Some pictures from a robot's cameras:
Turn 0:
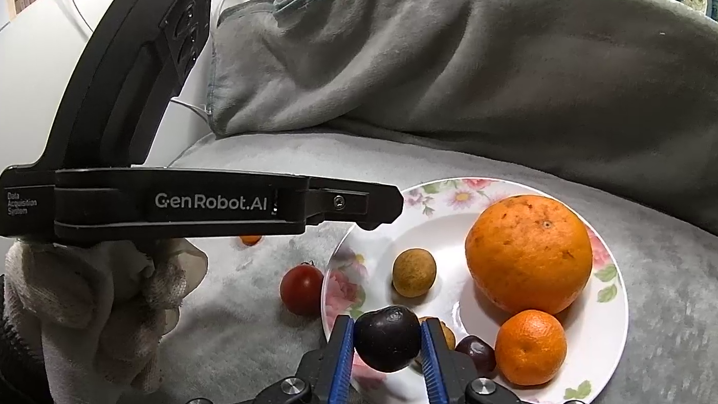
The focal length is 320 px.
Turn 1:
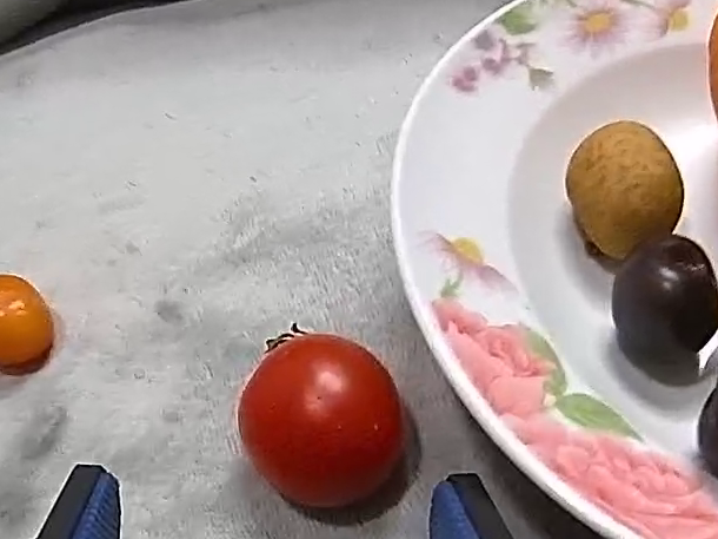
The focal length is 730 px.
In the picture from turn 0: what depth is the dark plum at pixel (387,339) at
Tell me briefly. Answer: It's roughly 11.3 cm from the lens.
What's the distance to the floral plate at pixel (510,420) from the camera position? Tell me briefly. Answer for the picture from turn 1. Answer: Depth: 10.6 cm.
